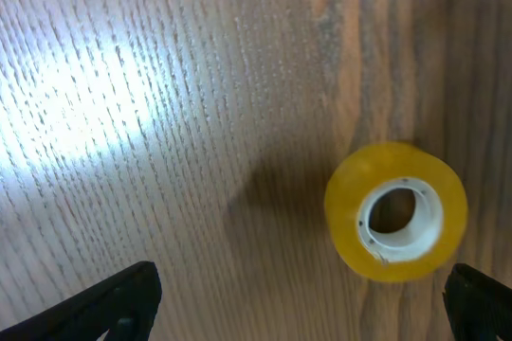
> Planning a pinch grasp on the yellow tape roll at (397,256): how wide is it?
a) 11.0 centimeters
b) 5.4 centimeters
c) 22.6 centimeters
b)
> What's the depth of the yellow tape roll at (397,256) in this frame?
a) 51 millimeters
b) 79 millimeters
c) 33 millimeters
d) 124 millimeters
d)
